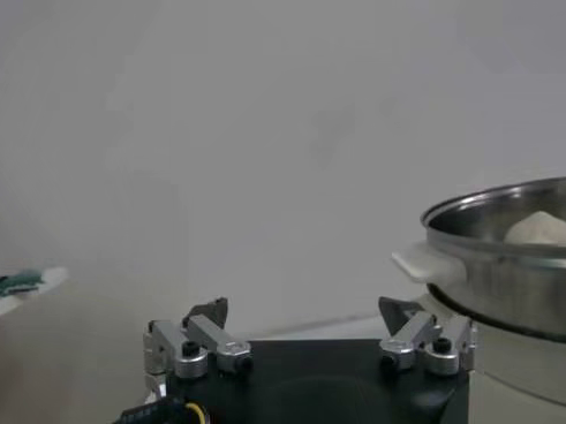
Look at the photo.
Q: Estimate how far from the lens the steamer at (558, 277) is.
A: The depth is 0.256 m.
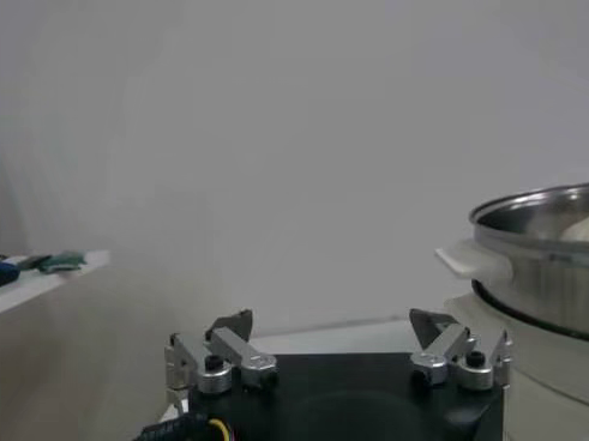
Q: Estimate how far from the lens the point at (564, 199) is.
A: The depth is 0.462 m.
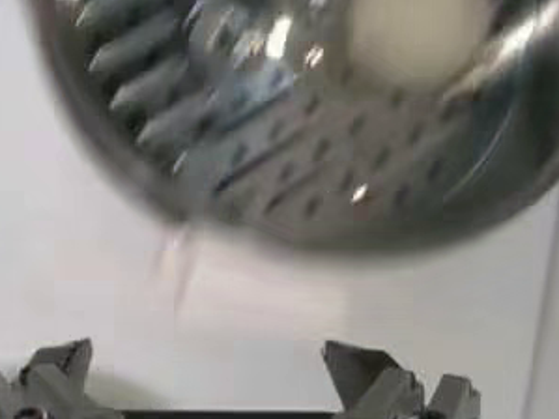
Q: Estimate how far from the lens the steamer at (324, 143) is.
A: The depth is 0.349 m.
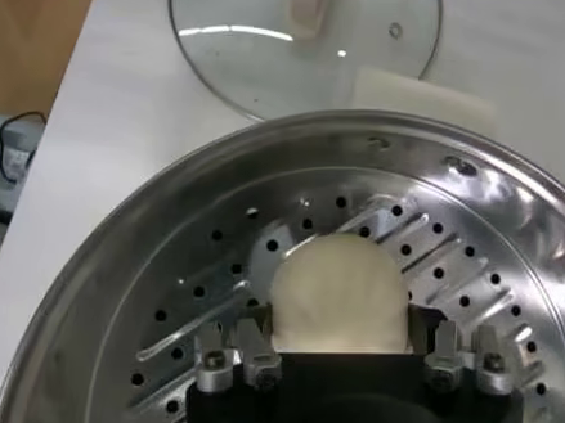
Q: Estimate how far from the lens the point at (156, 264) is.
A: The depth is 0.248 m.
